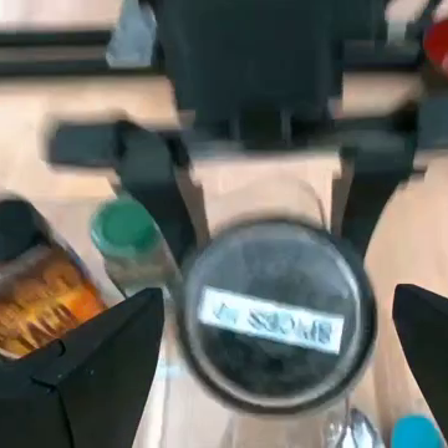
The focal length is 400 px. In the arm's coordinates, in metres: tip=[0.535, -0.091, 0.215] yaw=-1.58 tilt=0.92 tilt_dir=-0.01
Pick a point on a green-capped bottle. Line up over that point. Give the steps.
Green-capped bottle: pixel (126, 237)
Spot straight below the gripper: (275, 298)
Offset right in the image ≈ -0.079 m
Offset up in the image ≈ 0.082 m
Image right, in the arm's axes = (cos(yaw), sin(yaw)) = (cos(-1.58), sin(-1.58)) = (-0.009, -1.000)
Image up, in the arm's axes = (-sin(yaw), cos(yaw)) = (1.000, -0.009)
Move = offset right × image right + offset up × image up = -0.079 × (-0.009, -1.000) + 0.082 × (1.000, -0.009) = (0.083, 0.078) m
New position = tip + move = (0.535, -0.091) + (0.083, 0.078) = (0.618, -0.013) m
Length of the move = √(0.083² + 0.078²) = 0.114 m
Lined up before moving (within 0.02 m)? 0.114 ≥ 0.02, so no
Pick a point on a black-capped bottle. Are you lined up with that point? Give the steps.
Black-capped bottle: pixel (5, 230)
Spot straight below the gripper: (275, 298)
Offset right in the image ≈ -0.148 m
Offset up in the image ≈ 0.083 m
Image right, in the arm's axes = (cos(yaw), sin(yaw)) = (cos(-1.58), sin(-1.58)) = (-0.009, -1.000)
Image up, in the arm's axes = (-sin(yaw), cos(yaw)) = (1.000, -0.009)
Move = offset right × image right + offset up × image up = -0.148 × (-0.009, -1.000) + 0.083 × (1.000, -0.009) = (0.084, 0.147) m
New position = tip + move = (0.535, -0.091) + (0.084, 0.147) = (0.619, 0.056) m
Length of the move = √(0.084² + 0.147²) = 0.169 m
Lined up (within 0.02 m)? 0.169 ≥ 0.02, so no
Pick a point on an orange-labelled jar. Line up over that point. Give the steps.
Orange-labelled jar: pixel (18, 305)
Spot straight below the gripper: (275, 298)
Offset right in the image ≈ -0.136 m
Offset up in the image ≈ 0.043 m
Image right, in the arm's axes = (cos(yaw), sin(yaw)) = (cos(-1.58), sin(-1.58)) = (-0.009, -1.000)
Image up, in the arm's axes = (-sin(yaw), cos(yaw)) = (1.000, -0.009)
Move = offset right × image right + offset up × image up = -0.136 × (-0.009, -1.000) + 0.043 × (1.000, -0.009) = (0.044, 0.136) m
New position = tip + move = (0.535, -0.091) + (0.044, 0.136) = (0.579, 0.045) m
Length of the move = √(0.044² + 0.136²) = 0.143 m
Lined up before moving (within 0.02 m)? 0.143 ≥ 0.02, so no
